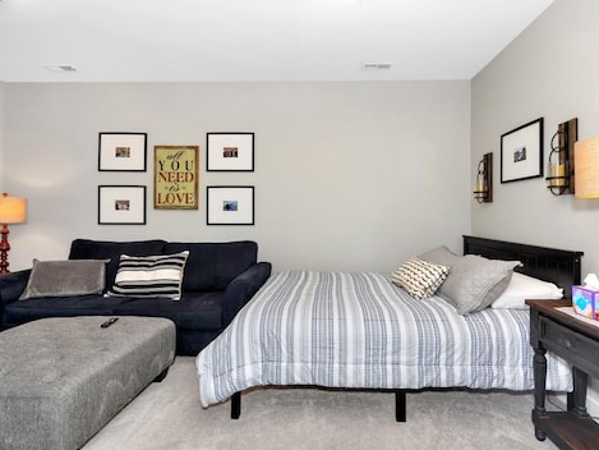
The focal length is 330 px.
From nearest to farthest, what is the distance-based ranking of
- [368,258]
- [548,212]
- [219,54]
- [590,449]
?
[590,449], [548,212], [219,54], [368,258]

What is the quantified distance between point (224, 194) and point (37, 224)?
2.06 meters

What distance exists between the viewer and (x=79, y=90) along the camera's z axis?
376cm

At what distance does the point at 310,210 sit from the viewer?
3.60 m

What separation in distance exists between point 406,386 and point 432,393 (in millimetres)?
549

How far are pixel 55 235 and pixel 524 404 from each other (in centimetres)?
455

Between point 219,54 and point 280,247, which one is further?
point 280,247

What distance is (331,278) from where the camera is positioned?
2.97 metres

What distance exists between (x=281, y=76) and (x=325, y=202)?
4.52 ft

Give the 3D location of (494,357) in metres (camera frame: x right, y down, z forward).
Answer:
(1.07, 0.72, 1.77)

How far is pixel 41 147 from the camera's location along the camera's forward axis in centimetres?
383

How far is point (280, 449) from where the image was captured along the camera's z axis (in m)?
1.73

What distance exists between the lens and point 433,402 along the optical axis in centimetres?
209

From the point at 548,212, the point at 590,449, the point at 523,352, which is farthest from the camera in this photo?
the point at 548,212

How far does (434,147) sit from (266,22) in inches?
81.0

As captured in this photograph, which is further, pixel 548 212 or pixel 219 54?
pixel 219 54

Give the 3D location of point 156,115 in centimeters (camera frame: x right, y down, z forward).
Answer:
(-152, -118, 371)

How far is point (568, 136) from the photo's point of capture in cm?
196

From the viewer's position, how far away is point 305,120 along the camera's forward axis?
357 centimetres

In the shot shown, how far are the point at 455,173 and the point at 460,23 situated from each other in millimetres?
1484

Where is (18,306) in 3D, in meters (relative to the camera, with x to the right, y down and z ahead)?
(-2.24, 0.65, 2.87)

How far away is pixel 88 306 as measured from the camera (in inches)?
112

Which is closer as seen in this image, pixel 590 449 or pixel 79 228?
pixel 590 449
